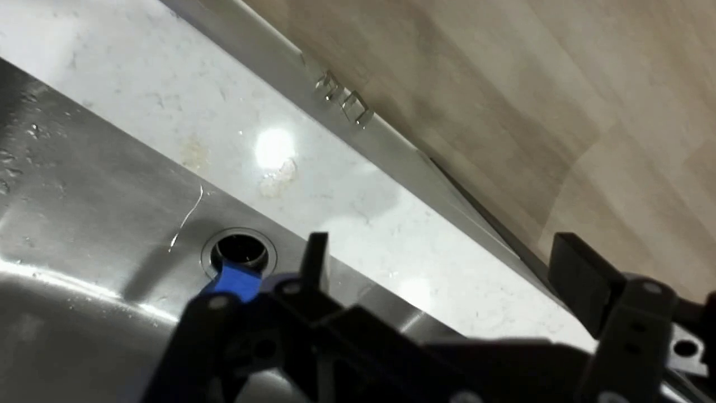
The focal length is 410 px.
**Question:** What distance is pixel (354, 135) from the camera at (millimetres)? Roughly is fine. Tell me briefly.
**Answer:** Depth: 426 mm.

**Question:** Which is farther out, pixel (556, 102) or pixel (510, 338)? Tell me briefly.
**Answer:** Pixel (556, 102), it's more distant.

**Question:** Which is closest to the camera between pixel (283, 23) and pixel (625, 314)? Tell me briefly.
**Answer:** Pixel (625, 314), by the look of it.

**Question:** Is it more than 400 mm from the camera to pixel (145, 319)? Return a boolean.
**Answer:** true

